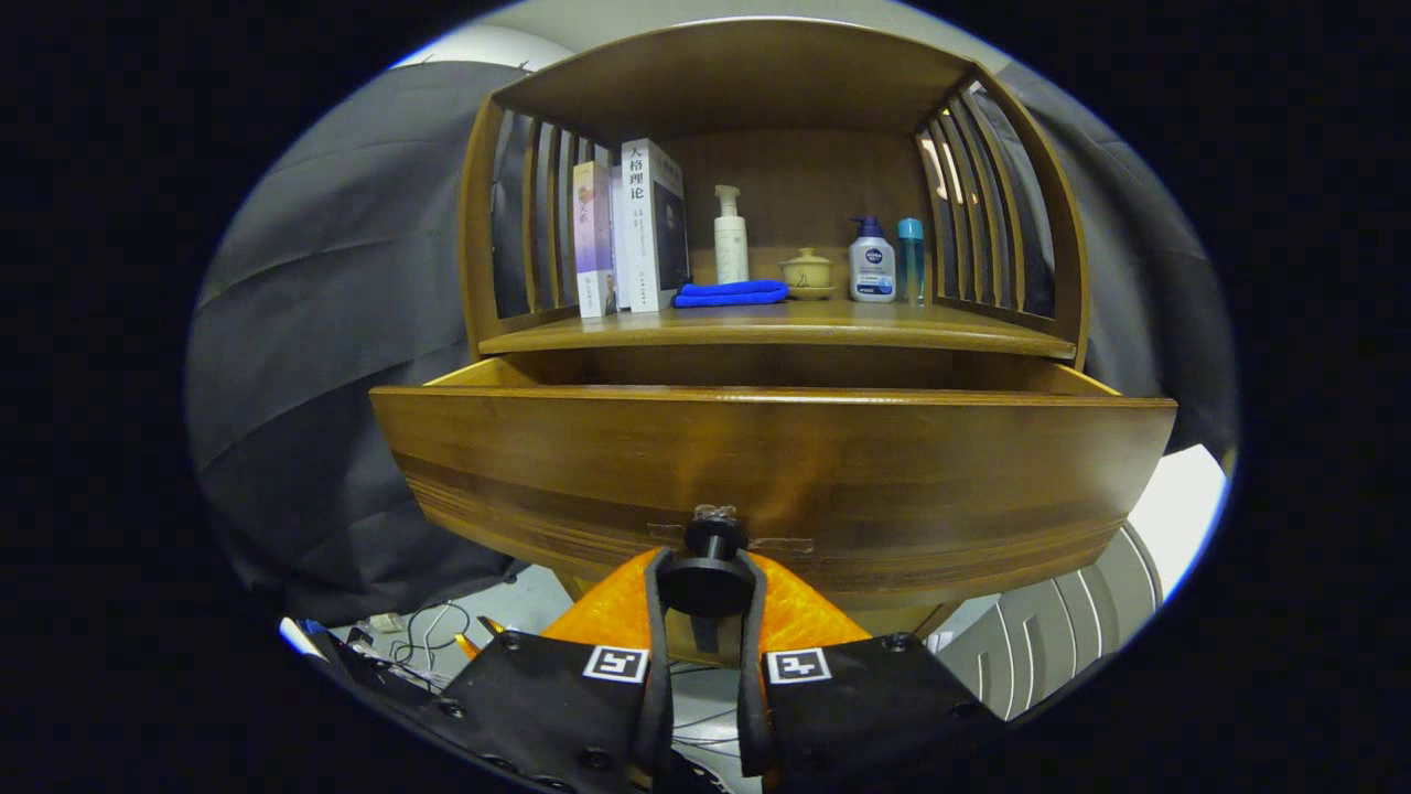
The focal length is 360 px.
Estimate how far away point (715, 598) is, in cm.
11.4
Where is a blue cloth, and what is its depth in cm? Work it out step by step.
Pixel: (742, 293)
Edge pixels: (675, 296), (787, 291)
Apparent size = sqrt((787 - 675)^2 + (296 - 291)^2) = 112 px
Actual size ≈ 13.3 cm
Distance from the camera = focal length * actual size / apparent size = 360 * 13.3 / 112 = 42.8 cm
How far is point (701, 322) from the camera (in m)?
0.273
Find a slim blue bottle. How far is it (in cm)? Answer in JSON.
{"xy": [908, 229], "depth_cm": 37.4}
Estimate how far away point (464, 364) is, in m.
0.733
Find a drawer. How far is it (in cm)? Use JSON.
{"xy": [928, 472], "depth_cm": 12.0}
